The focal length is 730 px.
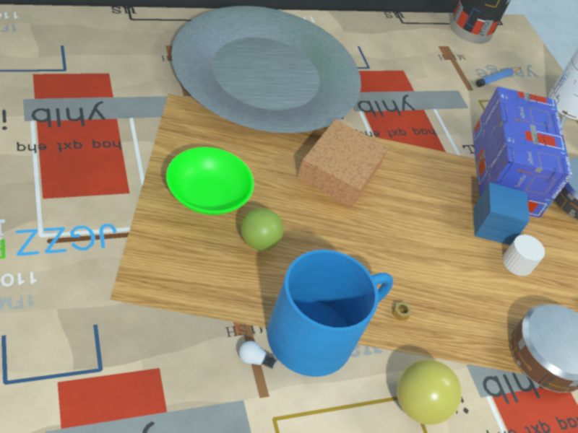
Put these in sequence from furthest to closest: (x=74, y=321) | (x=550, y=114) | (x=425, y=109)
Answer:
1. (x=425, y=109)
2. (x=550, y=114)
3. (x=74, y=321)

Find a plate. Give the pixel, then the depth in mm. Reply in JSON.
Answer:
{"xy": [266, 69], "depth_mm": 926}

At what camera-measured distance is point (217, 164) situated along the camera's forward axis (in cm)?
79.3

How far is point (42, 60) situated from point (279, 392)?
1.596 ft

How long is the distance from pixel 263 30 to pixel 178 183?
303 mm

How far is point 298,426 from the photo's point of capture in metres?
0.636

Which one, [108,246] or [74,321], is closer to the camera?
[74,321]

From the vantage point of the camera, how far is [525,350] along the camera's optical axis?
0.706 m

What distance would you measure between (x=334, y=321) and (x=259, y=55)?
1.296 feet

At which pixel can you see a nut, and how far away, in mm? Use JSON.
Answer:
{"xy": [403, 307], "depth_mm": 735}

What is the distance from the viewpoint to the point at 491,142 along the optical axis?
862 mm

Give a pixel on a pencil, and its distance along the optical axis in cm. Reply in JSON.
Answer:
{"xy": [496, 76], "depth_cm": 101.2}

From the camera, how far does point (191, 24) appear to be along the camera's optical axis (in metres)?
0.932

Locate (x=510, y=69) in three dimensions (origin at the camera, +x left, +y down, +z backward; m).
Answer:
(-0.312, -0.207, -1.030)

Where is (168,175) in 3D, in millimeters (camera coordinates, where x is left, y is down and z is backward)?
(124, -43, -752)

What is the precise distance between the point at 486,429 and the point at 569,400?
10.1 centimetres

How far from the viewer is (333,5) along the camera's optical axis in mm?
1230

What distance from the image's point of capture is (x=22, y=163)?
0.755m

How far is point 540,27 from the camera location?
7.928 ft

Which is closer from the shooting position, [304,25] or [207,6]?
[304,25]

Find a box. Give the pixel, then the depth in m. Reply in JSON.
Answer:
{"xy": [522, 147], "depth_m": 0.817}
